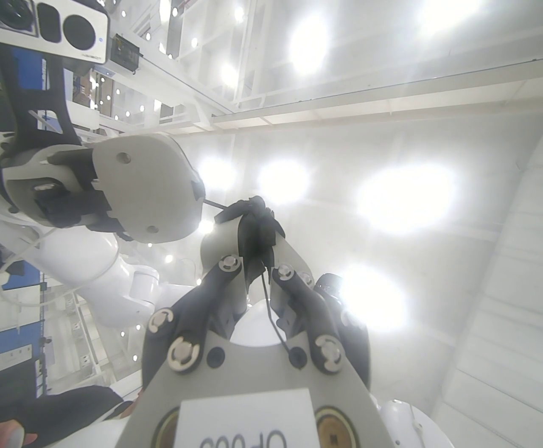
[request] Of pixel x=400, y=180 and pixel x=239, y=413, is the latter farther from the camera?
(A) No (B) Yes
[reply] (A) No
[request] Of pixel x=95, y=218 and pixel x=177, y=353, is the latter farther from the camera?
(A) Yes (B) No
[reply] (B) No
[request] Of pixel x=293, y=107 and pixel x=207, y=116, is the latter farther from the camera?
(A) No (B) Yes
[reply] (B) Yes
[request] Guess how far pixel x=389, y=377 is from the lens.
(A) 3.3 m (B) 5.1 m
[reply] (B) 5.1 m
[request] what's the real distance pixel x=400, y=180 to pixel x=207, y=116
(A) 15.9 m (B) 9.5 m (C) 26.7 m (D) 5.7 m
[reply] (D) 5.7 m
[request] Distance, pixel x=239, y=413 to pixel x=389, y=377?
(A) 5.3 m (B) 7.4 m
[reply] (B) 7.4 m
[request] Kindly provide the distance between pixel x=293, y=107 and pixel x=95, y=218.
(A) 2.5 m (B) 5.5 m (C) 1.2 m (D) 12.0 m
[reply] (B) 5.5 m
